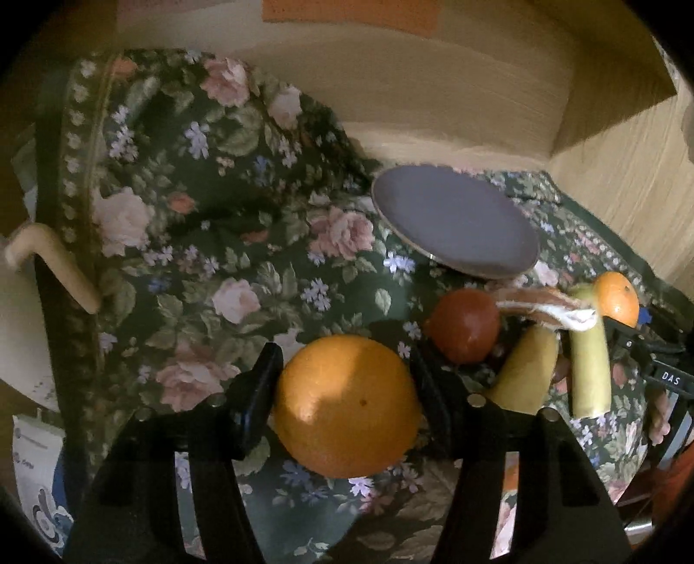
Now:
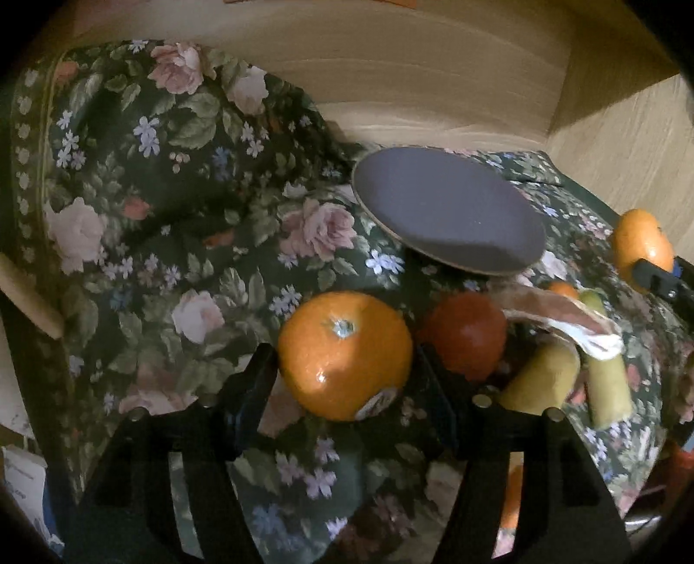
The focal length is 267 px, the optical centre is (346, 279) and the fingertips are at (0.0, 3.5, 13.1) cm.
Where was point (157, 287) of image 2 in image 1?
[196, 275]
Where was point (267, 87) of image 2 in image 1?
[302, 105]
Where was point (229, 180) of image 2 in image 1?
[266, 185]
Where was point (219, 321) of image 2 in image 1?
[256, 306]
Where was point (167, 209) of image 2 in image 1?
[209, 207]
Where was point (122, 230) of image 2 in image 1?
[167, 221]
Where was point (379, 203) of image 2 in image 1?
[395, 213]
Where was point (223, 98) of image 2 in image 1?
[265, 113]
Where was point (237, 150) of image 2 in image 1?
[274, 160]
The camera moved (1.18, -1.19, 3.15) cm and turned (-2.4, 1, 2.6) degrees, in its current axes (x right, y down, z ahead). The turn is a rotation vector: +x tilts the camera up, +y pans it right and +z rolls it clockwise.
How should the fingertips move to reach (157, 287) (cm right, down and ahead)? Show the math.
Same point in image 1: (196, 275)
Lens distortion: too large to triangulate
Depth ≈ 15.5 cm
Right of the camera ≈ -13.4 cm
Down from the camera ≈ 0.6 cm
Offset = (right, down, depth) - fingertips = (-13.4, 0.6, 15.5) - (0.0, 3.5, 13.1) = (-13.4, -2.9, 2.4) cm
Would closing now pinch that exact spot? no
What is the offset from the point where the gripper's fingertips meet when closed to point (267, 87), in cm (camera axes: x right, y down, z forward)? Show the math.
Same point in image 1: (302, 105)
Lens distortion: too large to triangulate
Depth ≈ 17.5 cm
Right of the camera ≈ -6.6 cm
Down from the camera ≈ -16.2 cm
Offset = (right, down, depth) - fingertips = (-6.6, -16.2, 17.5) - (0.0, 3.5, 13.1) = (-6.6, -19.7, 4.4) cm
Would closing now pinch that exact spot? no
